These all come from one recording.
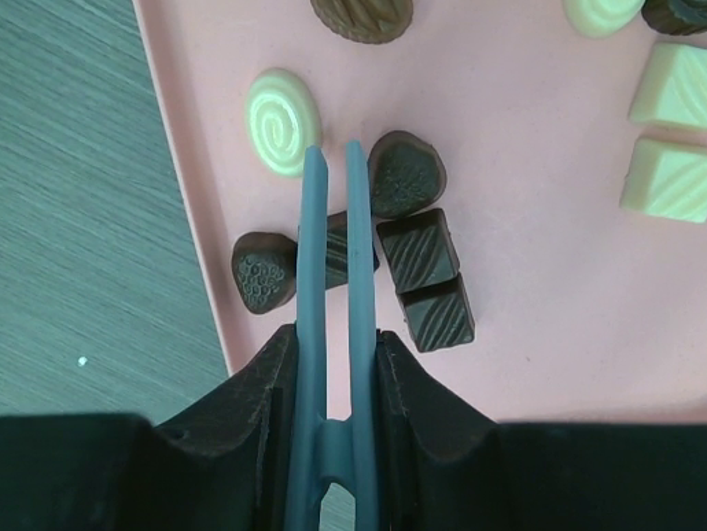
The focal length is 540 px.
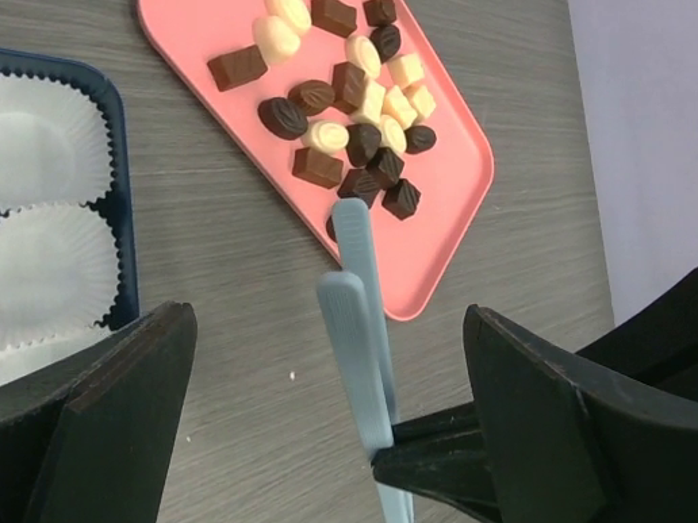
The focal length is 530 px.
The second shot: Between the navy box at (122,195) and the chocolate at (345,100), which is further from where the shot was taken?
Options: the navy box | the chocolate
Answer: the chocolate
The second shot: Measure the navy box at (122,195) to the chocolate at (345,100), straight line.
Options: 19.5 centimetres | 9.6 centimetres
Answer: 19.5 centimetres
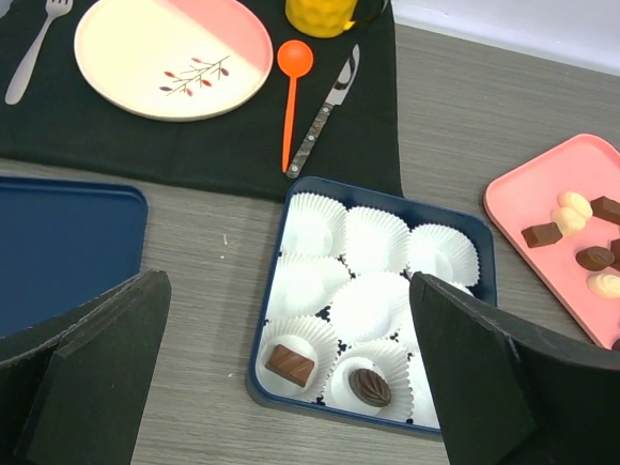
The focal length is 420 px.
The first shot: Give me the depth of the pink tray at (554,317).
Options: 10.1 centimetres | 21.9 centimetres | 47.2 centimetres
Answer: 21.9 centimetres
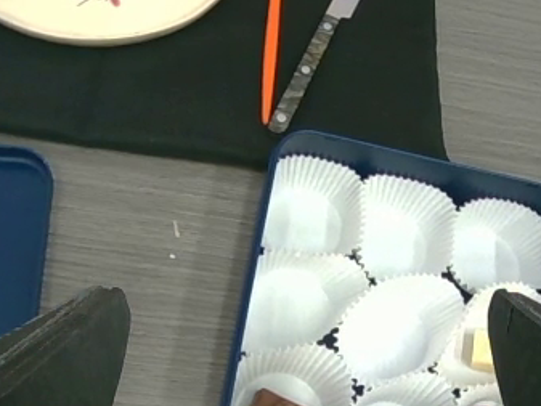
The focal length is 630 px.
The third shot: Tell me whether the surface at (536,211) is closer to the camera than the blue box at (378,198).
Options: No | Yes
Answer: No
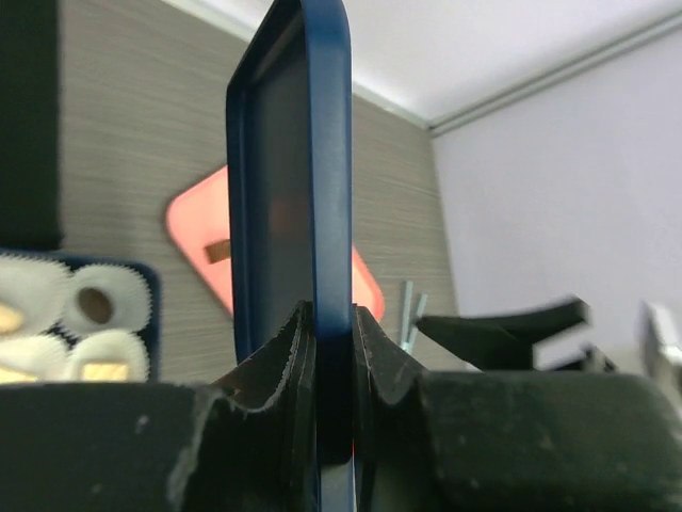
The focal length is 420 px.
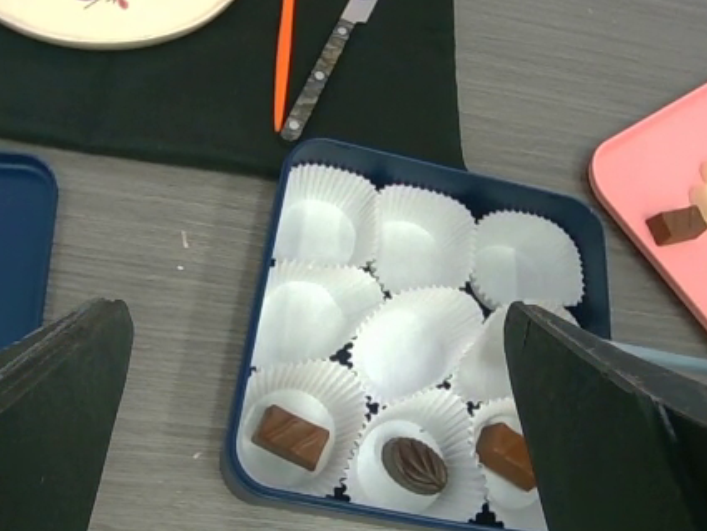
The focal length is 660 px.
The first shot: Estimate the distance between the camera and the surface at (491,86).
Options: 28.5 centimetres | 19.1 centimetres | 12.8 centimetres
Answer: 19.1 centimetres
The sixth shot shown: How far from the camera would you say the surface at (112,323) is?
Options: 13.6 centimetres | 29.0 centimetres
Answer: 13.6 centimetres
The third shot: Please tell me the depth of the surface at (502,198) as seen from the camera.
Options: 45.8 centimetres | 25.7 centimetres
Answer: 45.8 centimetres
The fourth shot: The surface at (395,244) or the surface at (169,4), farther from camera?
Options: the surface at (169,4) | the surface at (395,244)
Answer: the surface at (169,4)
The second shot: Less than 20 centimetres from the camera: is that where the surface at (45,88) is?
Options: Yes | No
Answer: No
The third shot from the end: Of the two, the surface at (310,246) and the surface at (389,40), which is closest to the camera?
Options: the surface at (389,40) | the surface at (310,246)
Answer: the surface at (310,246)
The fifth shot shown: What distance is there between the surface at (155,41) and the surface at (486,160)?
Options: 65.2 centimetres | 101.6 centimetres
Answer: 65.2 centimetres
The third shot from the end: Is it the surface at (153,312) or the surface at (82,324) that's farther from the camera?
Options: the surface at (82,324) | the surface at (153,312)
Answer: the surface at (153,312)
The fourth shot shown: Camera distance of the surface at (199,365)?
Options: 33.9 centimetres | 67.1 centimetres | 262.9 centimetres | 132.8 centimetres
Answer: 33.9 centimetres
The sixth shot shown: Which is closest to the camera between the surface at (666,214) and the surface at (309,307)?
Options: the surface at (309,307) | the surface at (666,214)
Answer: the surface at (309,307)
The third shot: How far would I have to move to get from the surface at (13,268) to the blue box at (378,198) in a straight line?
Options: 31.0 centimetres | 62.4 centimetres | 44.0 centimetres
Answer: 31.0 centimetres
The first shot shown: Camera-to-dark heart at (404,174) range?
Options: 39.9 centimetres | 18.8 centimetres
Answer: 18.8 centimetres
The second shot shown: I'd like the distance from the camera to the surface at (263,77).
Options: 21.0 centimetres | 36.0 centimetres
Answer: 36.0 centimetres
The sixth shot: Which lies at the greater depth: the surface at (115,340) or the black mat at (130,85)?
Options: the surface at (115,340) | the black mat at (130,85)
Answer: the black mat at (130,85)
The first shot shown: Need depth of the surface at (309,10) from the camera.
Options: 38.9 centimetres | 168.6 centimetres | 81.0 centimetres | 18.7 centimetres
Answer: 18.7 centimetres
